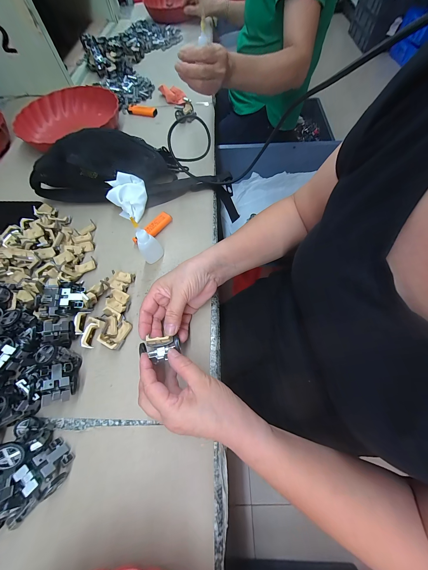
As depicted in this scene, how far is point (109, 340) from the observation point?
1.011ft

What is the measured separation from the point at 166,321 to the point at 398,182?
0.844 ft

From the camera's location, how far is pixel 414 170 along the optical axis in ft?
0.500

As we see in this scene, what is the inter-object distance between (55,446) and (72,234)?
0.327m

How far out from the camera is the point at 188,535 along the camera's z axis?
22.3 centimetres

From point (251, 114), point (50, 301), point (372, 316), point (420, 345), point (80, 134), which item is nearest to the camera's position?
point (420, 345)

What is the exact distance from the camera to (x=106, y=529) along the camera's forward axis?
0.235m

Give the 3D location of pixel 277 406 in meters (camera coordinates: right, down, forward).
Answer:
(0.103, 0.197, 0.350)

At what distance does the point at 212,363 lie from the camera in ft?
0.976

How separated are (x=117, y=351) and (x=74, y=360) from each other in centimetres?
5.8

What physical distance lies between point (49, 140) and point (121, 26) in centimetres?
85.3

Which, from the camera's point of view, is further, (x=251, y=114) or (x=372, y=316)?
(x=251, y=114)

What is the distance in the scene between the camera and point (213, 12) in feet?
2.666

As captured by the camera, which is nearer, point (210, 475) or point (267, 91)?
point (210, 475)

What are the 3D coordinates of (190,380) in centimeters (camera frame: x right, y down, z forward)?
(-2.5, 10.2, 23.1)

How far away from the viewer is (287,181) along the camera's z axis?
784mm

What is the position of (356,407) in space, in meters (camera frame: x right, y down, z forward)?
(0.129, 0.111, 0.195)

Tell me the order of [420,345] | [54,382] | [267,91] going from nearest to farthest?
[420,345] < [54,382] < [267,91]

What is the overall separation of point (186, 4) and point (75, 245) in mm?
1126

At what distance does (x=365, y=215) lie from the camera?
0.182 meters

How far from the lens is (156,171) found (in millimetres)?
428

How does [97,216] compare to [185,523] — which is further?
[97,216]

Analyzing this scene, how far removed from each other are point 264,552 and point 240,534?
3.54 inches
